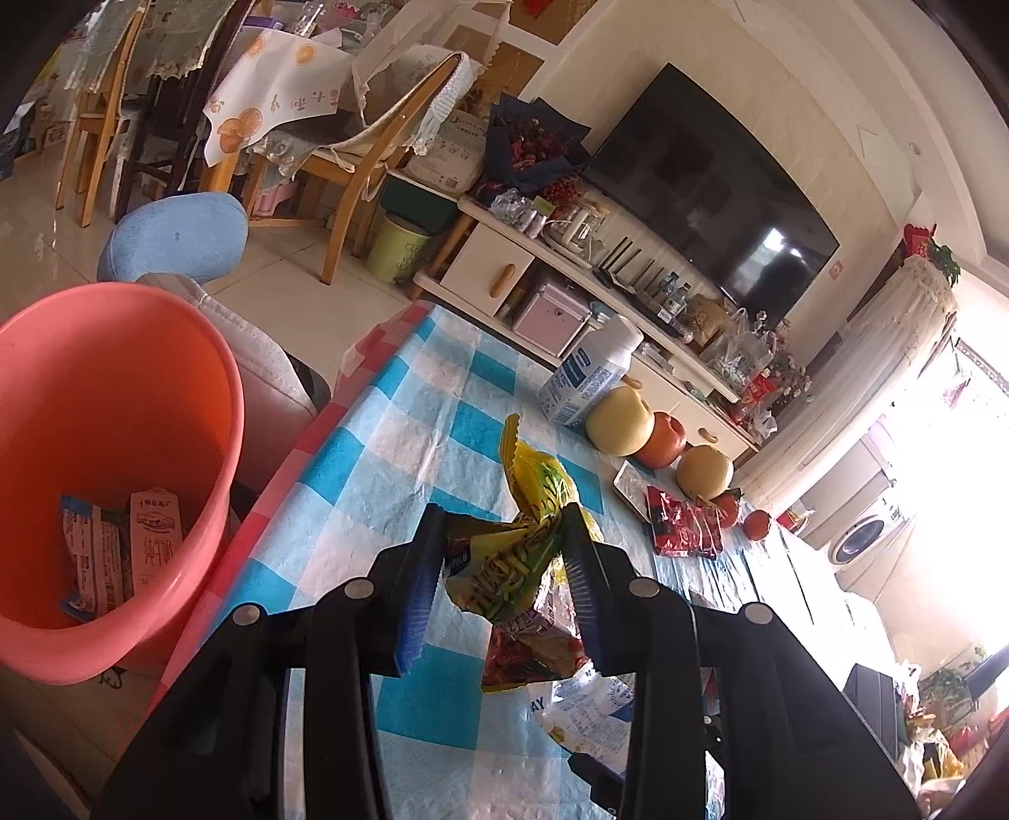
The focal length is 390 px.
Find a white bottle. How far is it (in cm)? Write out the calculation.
Location: (600, 357)
Endpoints: (570, 352), (609, 388)
Span in the image = sqrt((609 - 570)^2 + (388 - 352)^2) = 53 px
Real span: about 5.7 cm
Depth = focal length * real span / span in the image = 390 * 5.7 / 53 = 41.9 cm
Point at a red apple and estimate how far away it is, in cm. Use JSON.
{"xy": [667, 439], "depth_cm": 45.5}
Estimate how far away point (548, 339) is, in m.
1.449
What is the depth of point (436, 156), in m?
1.223
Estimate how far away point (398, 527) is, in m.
0.227
